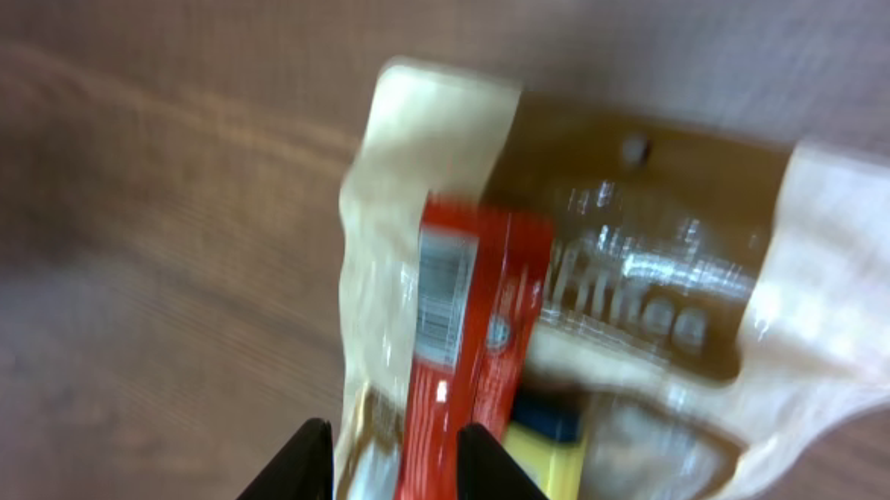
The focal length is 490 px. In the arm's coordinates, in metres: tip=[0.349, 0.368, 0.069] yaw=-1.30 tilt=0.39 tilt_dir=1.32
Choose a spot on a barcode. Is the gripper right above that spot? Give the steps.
Barcode: at (445, 266)
Going straight down, the gripper lands at: (445, 369)
Error right in the picture ≈ -0.002 m
Error up in the picture ≈ 0.027 m
Picture right, in the arm's axes = (cos(yaw), sin(yaw)) = (cos(-1.30), sin(-1.30)) = (0.267, -0.964)
Picture up, in the arm's axes = (-sin(yaw), cos(yaw)) = (0.964, 0.267)
Move = error right · picture right + error up · picture up = -0.002 · (0.267, -0.964) + 0.027 · (0.964, 0.267) = (0.025, 0.009) m
New position = tip + move = (0.349, 0.368) + (0.025, 0.009) = (0.374, 0.377) m
Length of the move = √(0.025² + 0.009²) = 0.027 m
Lined up (within 0.02 m)? 0.027 ≥ 0.02, so no
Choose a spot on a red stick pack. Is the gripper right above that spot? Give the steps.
Red stick pack: at (486, 245)
Going straight down, the gripper lands at: (445, 369)
Error right in the picture ≈ 0.008 m
Error up in the picture ≈ 0.033 m
Picture right, in the arm's axes = (cos(yaw), sin(yaw)) = (cos(-1.30), sin(-1.30)) = (0.267, -0.964)
Picture up, in the arm's axes = (-sin(yaw), cos(yaw)) = (0.964, 0.267)
Move = error right · picture right + error up · picture up = 0.008 · (0.267, -0.964) + 0.033 · (0.964, 0.267) = (0.034, 0.001) m
New position = tip + move = (0.349, 0.368) + (0.034, 0.001) = (0.383, 0.369) m
Length of the move = √(0.034² + 0.001²) = 0.034 m
Lined up (within 0.02 m)? 0.034 ≥ 0.02, so no
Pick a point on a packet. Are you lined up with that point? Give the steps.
Packet: at (723, 230)
Going straight down, the gripper lands at: (445, 369)
Error right in the picture ≈ 0.061 m
Error up in the picture ≈ 0.038 m
Picture right, in the arm's axes = (cos(yaw), sin(yaw)) = (cos(-1.30), sin(-1.30)) = (0.267, -0.964)
Picture up, in the arm's axes = (-sin(yaw), cos(yaw)) = (0.964, 0.267)
Move = error right · picture right + error up · picture up = 0.061 · (0.267, -0.964) + 0.038 · (0.964, 0.267) = (0.053, -0.049) m
New position = tip + move = (0.349, 0.368) + (0.053, -0.049) = (0.402, 0.319) m
Length of the move = √(0.053² + (-0.049)²) = 0.072 m
Lined up (within 0.02 m)? 0.072 ≥ 0.02, so no
